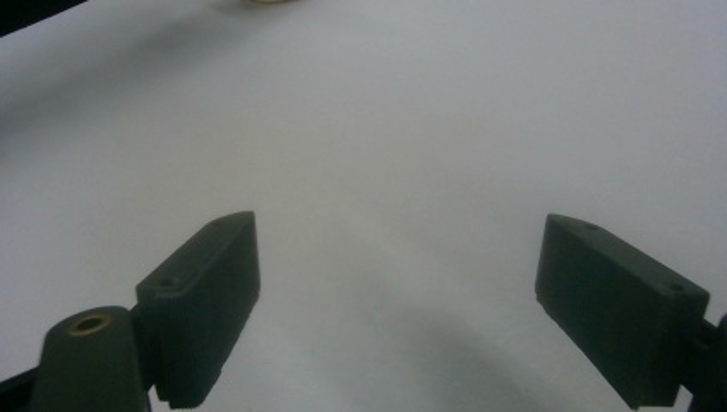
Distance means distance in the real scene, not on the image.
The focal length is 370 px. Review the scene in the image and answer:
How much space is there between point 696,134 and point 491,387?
0.16 metres

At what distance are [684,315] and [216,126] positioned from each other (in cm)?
24.3

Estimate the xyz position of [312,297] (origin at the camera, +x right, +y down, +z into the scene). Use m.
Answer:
(-0.020, 0.038, 0.154)

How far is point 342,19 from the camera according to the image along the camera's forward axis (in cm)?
30.3

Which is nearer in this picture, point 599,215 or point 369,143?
point 599,215

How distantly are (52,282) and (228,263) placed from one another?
163 millimetres

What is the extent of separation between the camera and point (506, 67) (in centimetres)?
23.0

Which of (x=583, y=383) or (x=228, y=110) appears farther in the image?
(x=228, y=110)

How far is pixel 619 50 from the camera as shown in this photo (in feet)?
0.74

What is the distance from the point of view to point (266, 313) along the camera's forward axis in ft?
0.50

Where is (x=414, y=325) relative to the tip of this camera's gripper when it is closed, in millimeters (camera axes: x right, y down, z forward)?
(11, 36, 28)

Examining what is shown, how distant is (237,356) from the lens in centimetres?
14.4

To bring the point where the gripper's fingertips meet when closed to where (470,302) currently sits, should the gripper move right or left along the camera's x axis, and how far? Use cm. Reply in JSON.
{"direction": "right", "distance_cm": 3.3}

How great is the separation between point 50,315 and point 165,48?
241mm

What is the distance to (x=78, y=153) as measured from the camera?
24.5 cm

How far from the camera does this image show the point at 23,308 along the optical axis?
0.575 ft

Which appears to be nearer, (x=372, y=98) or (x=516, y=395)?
(x=516, y=395)

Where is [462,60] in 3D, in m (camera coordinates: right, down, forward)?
(0.066, -0.096, 0.243)

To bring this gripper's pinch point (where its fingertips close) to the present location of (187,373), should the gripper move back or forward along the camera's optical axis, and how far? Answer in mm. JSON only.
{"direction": "back", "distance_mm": 46}

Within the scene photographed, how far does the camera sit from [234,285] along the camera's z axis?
0.08 m

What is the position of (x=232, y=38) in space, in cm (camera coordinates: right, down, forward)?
(-11.0, -14.2, 31.3)

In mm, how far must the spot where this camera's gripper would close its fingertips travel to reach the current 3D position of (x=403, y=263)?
49

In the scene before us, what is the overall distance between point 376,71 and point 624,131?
149 millimetres

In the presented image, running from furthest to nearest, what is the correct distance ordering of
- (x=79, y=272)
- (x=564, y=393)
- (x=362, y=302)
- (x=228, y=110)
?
(x=228, y=110) > (x=79, y=272) > (x=362, y=302) > (x=564, y=393)

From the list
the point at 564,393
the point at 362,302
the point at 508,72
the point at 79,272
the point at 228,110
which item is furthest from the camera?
the point at 228,110

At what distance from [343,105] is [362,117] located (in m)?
0.02

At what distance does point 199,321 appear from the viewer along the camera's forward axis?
2.66 inches
